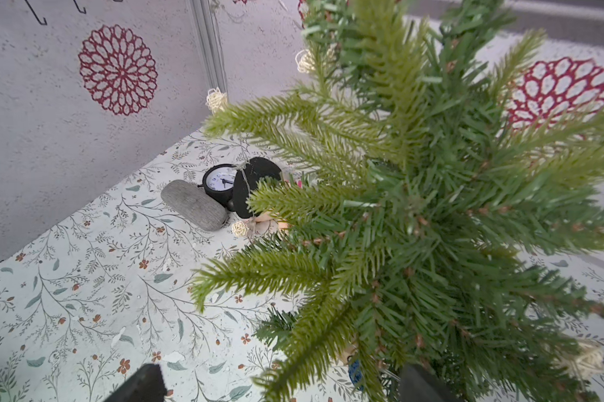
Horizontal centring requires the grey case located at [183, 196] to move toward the right.
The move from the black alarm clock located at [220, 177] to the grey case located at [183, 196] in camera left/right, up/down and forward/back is 69 mm left, 40 mm down and 29 mm back.
